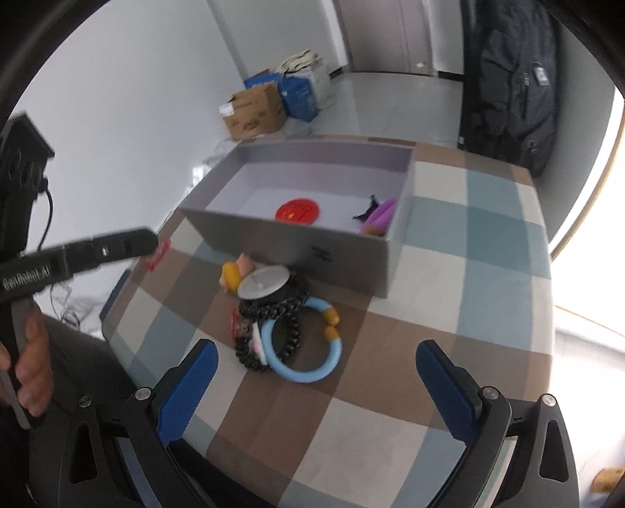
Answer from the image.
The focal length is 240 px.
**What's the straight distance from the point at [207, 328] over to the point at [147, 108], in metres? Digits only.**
1.058

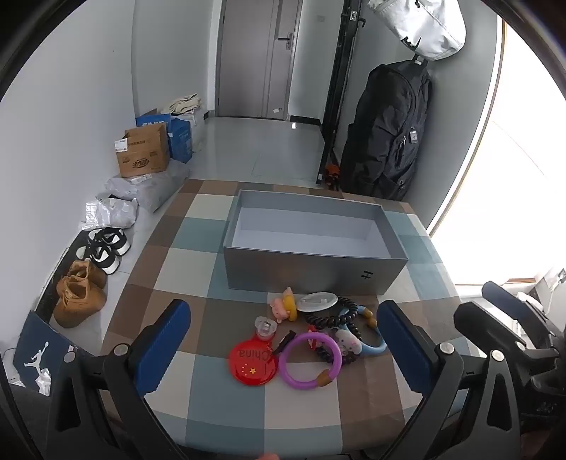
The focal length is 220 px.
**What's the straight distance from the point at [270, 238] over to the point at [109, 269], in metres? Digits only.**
0.734

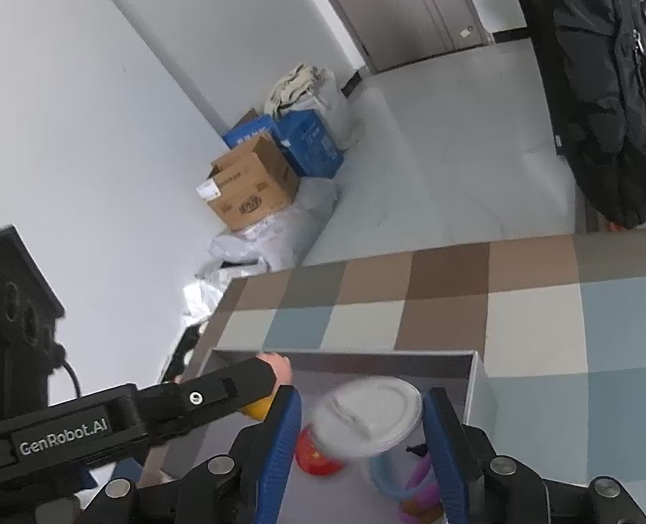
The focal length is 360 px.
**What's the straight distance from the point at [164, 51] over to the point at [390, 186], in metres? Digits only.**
1.022

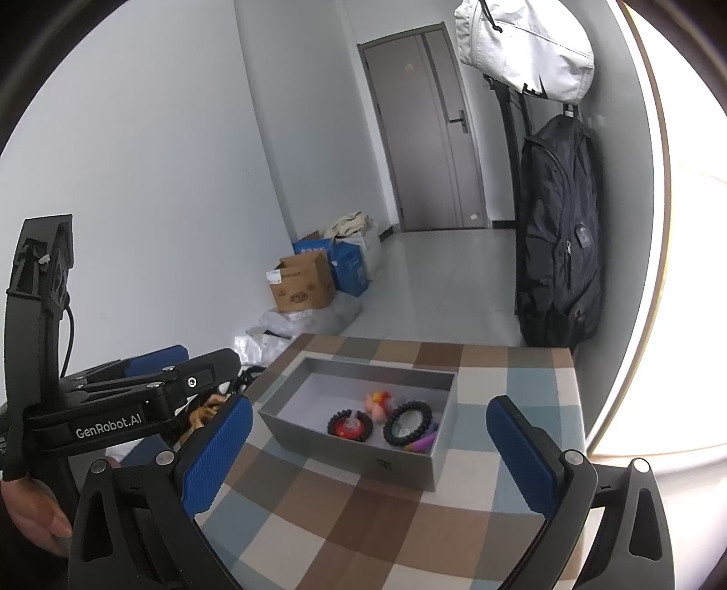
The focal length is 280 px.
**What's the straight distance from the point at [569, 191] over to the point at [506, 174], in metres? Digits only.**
2.090

